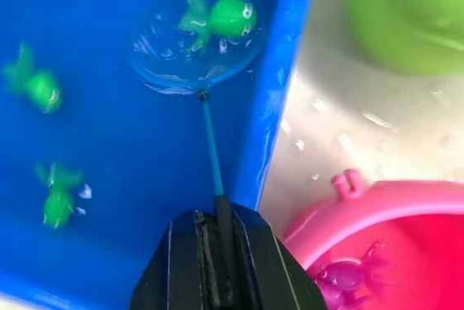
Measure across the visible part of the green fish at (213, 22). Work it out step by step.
True size ~ 3.7 cm
Opposite edges: (180, 22), (256, 22)
Apparent size = 256 - 180 = 76 px
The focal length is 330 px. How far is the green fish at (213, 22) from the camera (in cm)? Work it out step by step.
Depth = focal length * true size / apparent size = 330 * 3.7 / 76 = 16.1 cm
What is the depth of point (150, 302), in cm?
6.0
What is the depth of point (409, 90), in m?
0.172
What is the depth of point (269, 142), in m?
0.104
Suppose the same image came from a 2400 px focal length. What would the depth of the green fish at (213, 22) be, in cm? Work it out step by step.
Depth = focal length * true size / apparent size = 2400 * 3.7 / 76 = 116.8 cm
